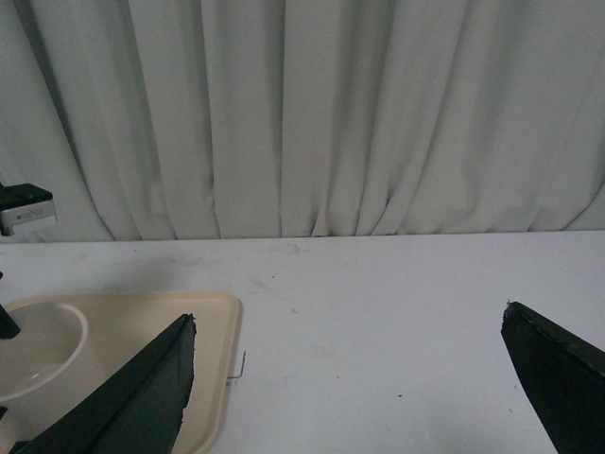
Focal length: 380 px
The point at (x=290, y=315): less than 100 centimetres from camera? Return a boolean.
True
